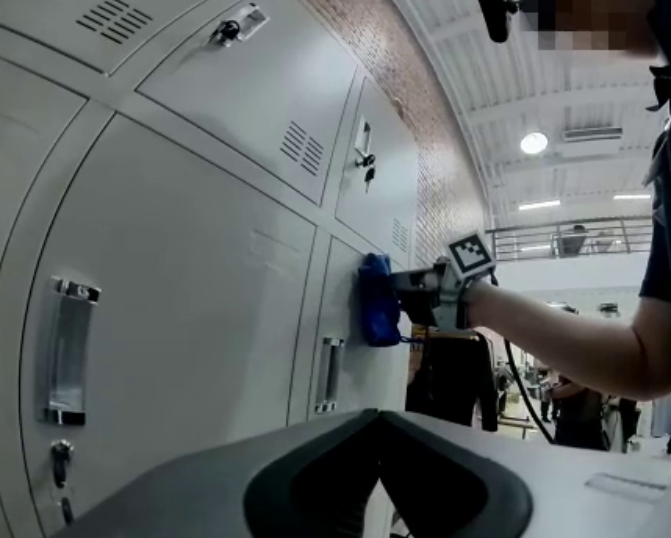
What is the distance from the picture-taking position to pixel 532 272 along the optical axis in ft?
12.251

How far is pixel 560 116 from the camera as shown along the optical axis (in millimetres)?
2779

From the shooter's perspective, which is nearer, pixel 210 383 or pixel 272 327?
pixel 210 383

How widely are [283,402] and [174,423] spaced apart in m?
0.122

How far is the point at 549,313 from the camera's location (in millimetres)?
258

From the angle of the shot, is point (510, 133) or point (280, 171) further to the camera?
point (510, 133)

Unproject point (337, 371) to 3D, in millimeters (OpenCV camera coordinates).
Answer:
(-1, 147, 322)

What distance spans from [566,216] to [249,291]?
632.3 cm

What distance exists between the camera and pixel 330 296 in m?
0.331

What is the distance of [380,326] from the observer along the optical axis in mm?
368

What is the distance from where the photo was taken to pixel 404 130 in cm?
60.5

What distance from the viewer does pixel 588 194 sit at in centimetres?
327.5

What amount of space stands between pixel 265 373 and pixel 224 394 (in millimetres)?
50

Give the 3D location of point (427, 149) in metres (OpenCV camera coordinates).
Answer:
(0.957, -1.339, 2.349)

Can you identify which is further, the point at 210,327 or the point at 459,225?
the point at 459,225

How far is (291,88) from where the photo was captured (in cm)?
32.4

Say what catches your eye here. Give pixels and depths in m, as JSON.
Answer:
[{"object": "doors", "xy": [175, 310], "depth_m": 0.196}, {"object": "cloth", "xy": [374, 304], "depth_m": 0.378}, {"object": "handle", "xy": [327, 376], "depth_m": 0.309}]

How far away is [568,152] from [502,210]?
1899 mm
